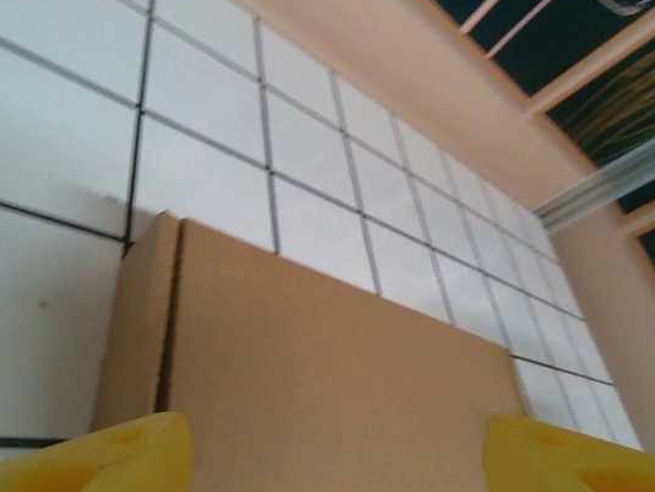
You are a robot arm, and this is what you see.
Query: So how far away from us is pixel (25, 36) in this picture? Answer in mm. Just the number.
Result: 270
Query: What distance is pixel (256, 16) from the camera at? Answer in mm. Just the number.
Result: 476
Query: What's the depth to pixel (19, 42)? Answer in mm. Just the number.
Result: 265
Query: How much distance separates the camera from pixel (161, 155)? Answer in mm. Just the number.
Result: 296
